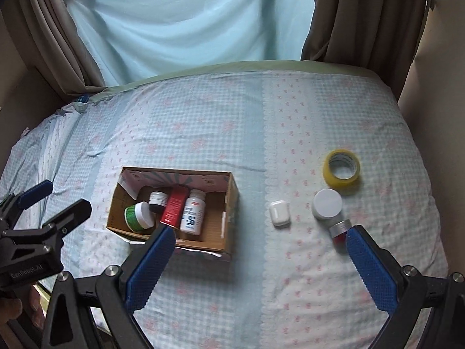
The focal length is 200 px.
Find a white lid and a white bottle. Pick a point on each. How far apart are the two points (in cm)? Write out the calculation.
White lid: pixel (327, 203), depth ≈ 43.2 cm
White bottle: pixel (195, 205), depth ≈ 45.0 cm
Offset in the image plane ≈ 30.2 cm
Depth offset = 45.0 − 43.2 = 1.8 cm
Total distance = √(offset in the image plane² + depth offset²) = √(30.2² + 1.8²) = 30.3 cm
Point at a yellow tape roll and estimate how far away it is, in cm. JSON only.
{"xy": [340, 157], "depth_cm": 50.4}
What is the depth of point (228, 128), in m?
0.60
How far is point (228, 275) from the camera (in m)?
0.41
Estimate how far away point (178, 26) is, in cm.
76.3
